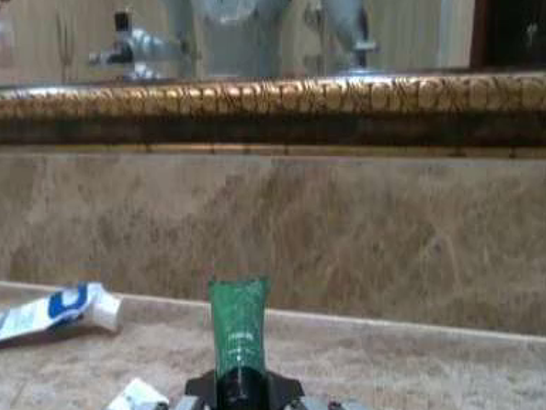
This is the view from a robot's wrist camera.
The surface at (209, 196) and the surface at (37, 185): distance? Best guess: 21.0 cm.
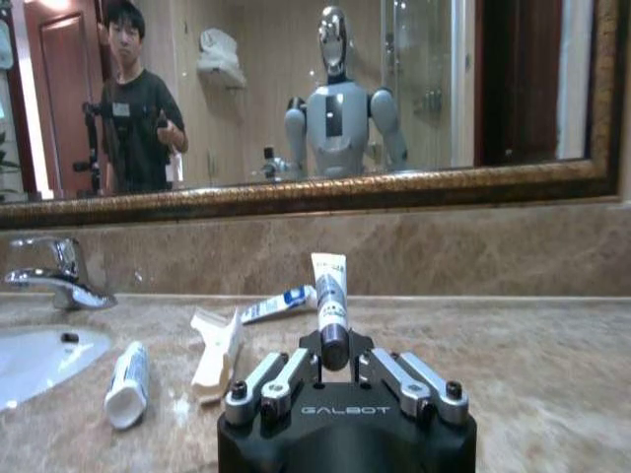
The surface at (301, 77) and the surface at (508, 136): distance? Best guess: 196.8 cm.
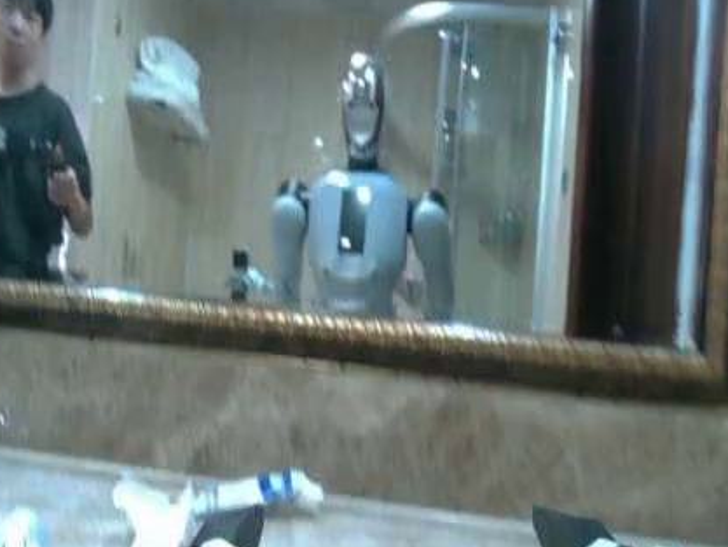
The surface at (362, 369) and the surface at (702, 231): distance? Best guess: 44.6 cm.
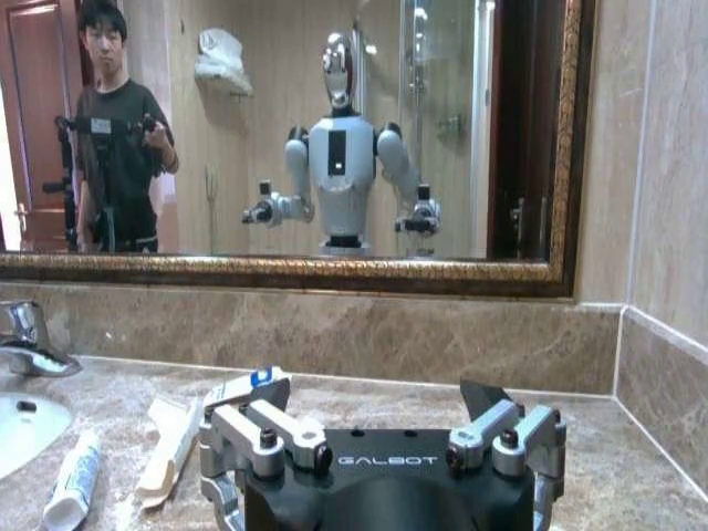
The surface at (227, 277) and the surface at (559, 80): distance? Best guess: 64.8 cm.
